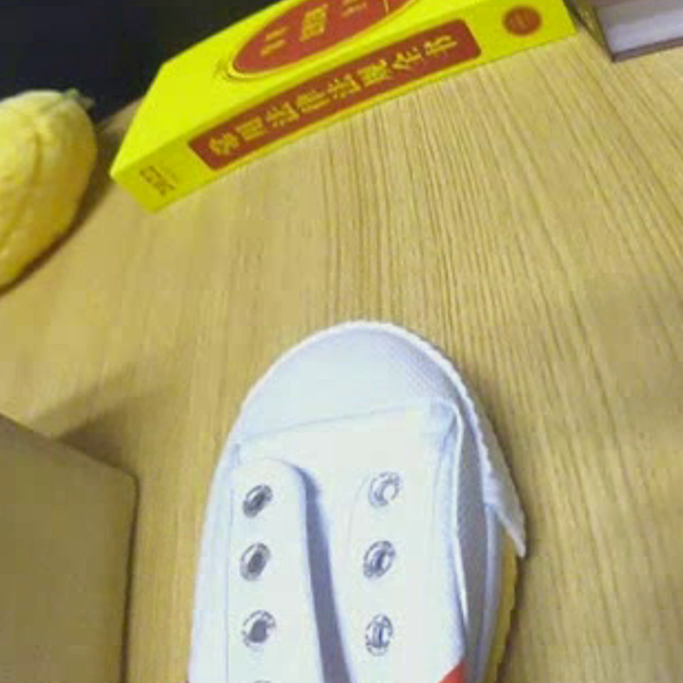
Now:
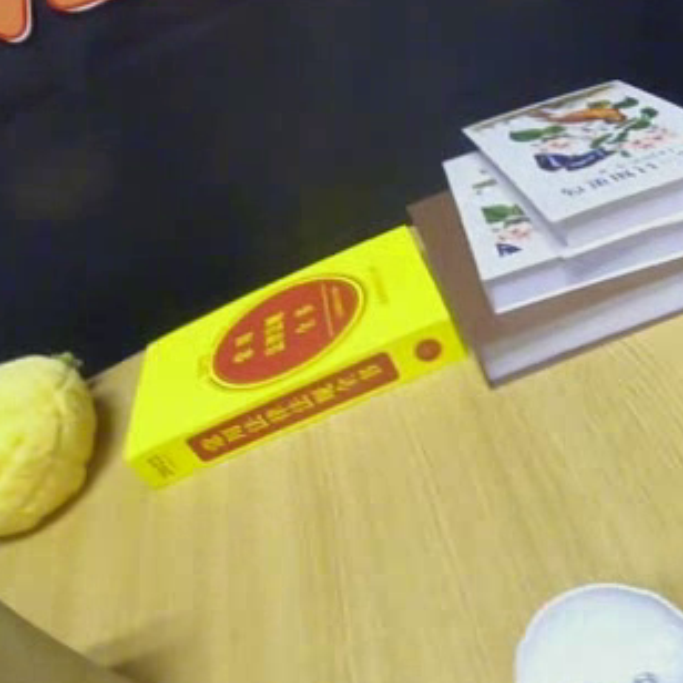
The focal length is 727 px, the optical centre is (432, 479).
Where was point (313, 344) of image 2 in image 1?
[363, 22]
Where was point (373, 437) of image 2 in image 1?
[443, 119]
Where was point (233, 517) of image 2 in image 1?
[243, 228]
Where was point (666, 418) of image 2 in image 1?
out of view
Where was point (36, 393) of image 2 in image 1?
[14, 120]
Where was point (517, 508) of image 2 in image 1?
[665, 197]
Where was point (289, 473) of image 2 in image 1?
[322, 168]
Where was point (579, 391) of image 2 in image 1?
out of view
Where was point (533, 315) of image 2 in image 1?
out of view
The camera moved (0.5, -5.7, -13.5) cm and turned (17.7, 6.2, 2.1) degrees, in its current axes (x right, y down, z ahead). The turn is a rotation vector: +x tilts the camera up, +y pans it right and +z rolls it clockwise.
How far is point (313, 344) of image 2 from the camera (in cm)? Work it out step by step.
In image 1: (363, 22)
Lens distortion: too large to triangulate
Estimated depth ~ 50.7 cm
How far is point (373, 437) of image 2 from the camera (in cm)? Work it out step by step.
In image 1: (443, 119)
Lens distortion: too large to triangulate
Estimated depth ~ 47.2 cm
